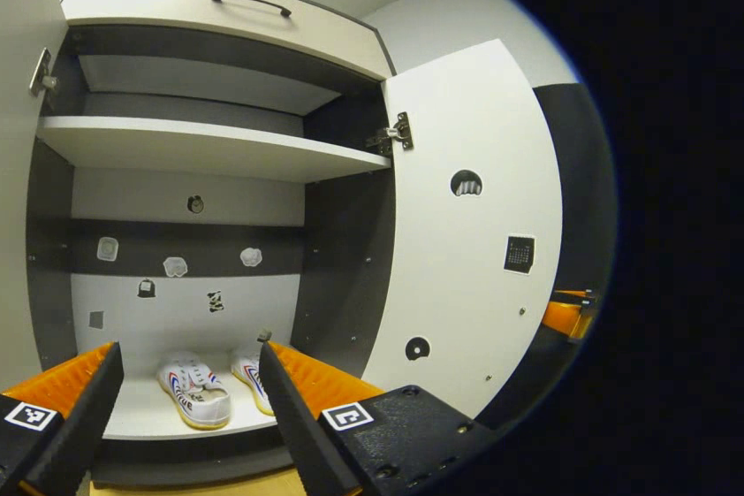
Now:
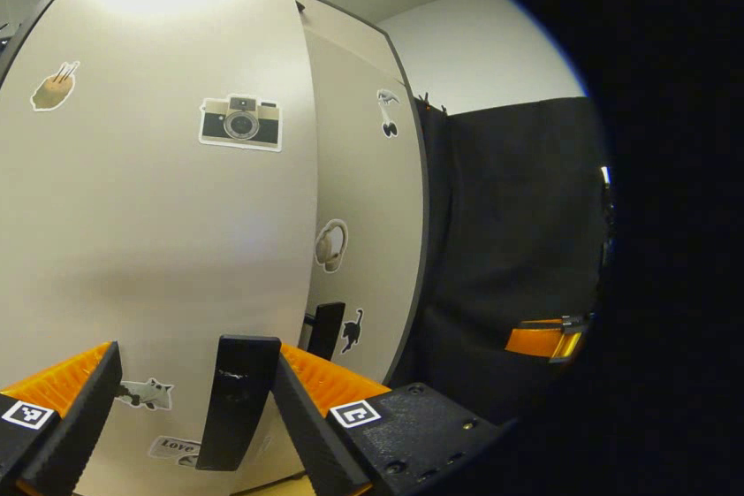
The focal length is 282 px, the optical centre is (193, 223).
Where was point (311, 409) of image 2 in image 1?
on the gripper
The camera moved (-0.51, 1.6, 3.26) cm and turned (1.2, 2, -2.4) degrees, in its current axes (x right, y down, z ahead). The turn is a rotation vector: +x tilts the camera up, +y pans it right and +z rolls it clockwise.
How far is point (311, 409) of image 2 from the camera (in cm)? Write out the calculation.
In image 1: it moves with the camera, so can't triangulate
Depth ≈ 7.3 cm
